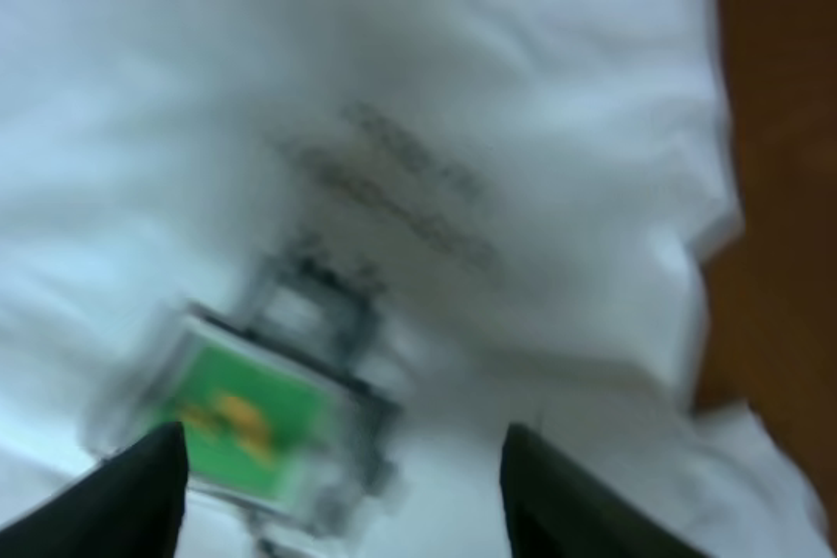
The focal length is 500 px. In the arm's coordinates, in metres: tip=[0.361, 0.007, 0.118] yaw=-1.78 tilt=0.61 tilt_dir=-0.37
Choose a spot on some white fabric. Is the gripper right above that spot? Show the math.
White fabric: pixel (92, 137)
Spot straight below the gripper: (311, 406)
Offset right in the image: about -0.100 m
Offset up in the image: about 0.117 m
Image right, in the arm's axes = (cos(yaw), sin(yaw)) = (cos(-1.78), sin(-1.78)) = (-0.208, -0.978)
Image up, in the arm's axes = (-sin(yaw), cos(yaw)) = (0.978, -0.208)
Move = offset right * image right + offset up * image up = -0.100 * (-0.208, -0.978) + 0.117 * (0.978, -0.208) = (0.135, 0.073) m
Goal = tip + move = (0.361, 0.007) + (0.135, 0.073) = (0.496, 0.080) m
Distance to move = sqrt(0.135^2 + 0.073^2) = 0.153 m
Lined up (within 0.02 m)? 0.153 >= 0.02, so no
